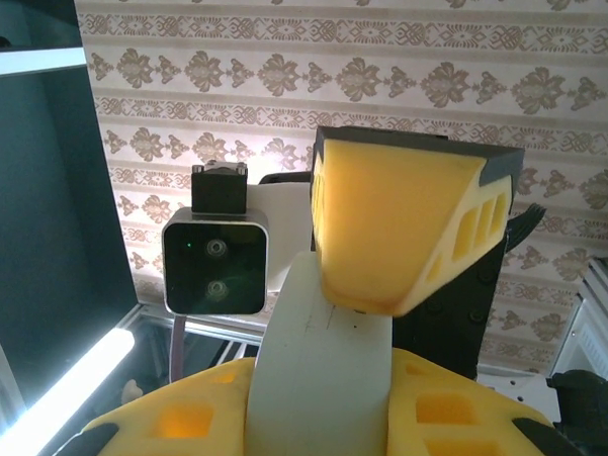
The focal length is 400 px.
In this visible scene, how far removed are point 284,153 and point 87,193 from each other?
9.598ft

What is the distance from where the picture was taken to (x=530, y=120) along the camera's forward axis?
1.972ft

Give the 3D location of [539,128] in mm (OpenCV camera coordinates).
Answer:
(367, -154, 603)

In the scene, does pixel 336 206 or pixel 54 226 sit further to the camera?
pixel 54 226

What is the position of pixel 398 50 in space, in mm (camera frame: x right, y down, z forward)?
(146, -276, 604)

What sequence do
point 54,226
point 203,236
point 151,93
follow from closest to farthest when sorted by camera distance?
point 203,236
point 151,93
point 54,226

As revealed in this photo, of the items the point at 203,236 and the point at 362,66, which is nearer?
the point at 203,236

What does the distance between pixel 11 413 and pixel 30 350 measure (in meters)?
0.753

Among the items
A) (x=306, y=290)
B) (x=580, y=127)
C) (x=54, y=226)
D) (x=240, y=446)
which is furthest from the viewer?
(x=54, y=226)

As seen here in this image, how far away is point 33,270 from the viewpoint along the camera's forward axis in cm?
287.6

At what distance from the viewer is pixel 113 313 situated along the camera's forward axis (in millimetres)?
3661

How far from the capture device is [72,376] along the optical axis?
2.311 feet

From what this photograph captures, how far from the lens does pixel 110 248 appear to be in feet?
10.885

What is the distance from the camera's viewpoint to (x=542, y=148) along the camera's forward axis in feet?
2.011

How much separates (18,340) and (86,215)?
3.342 feet

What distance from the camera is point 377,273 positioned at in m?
0.073

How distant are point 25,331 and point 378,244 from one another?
3.512 metres

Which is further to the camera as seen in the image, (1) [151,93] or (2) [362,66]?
(1) [151,93]

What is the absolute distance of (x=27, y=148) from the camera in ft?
8.985

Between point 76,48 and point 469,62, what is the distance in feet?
7.492

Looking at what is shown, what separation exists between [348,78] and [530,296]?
0.518 m

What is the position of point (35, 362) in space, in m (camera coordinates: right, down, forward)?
(-2.008, 1.008, 2.959)

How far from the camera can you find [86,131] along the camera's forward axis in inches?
113.80
